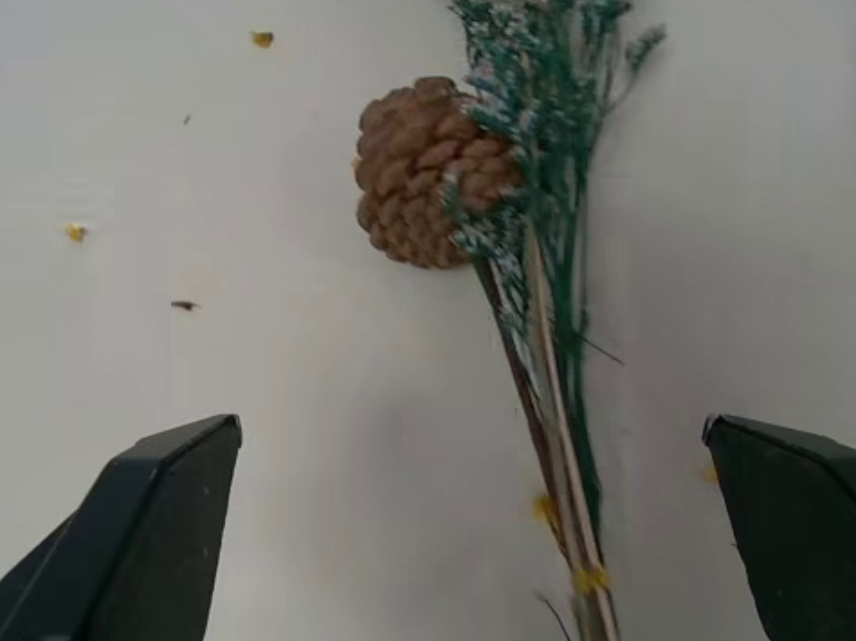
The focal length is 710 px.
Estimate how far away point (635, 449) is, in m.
0.147
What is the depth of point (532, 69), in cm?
15.2
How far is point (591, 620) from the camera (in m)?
0.131
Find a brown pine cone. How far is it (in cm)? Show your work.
Position in the image: (420, 137)
Edge pixels: (375, 247), (464, 112)
Size in the image = sqrt((464 - 375)^2 + (247 - 112)^2) = 162 px
True size: about 3.7 cm
Depth = focal length * true size / size in the image = 710 * 3.7 / 162 = 16.2 cm
